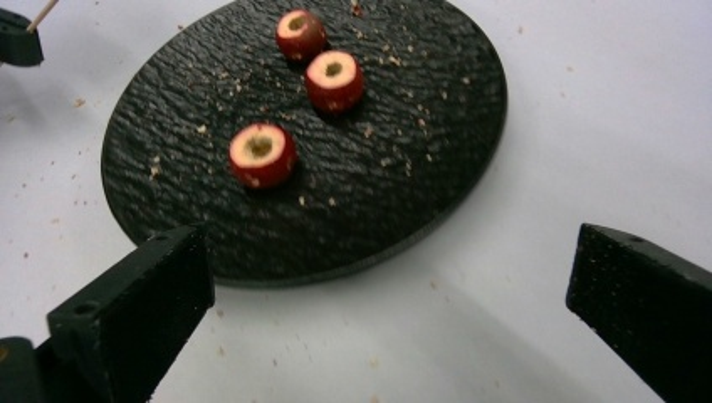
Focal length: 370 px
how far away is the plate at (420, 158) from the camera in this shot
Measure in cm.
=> 16.8 centimeters.
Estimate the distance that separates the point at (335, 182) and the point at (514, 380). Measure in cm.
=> That's roughly 10.8 centimeters.
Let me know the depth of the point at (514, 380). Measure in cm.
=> Roughly 13.1 centimeters from the viewpoint.
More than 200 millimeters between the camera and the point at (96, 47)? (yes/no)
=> Yes
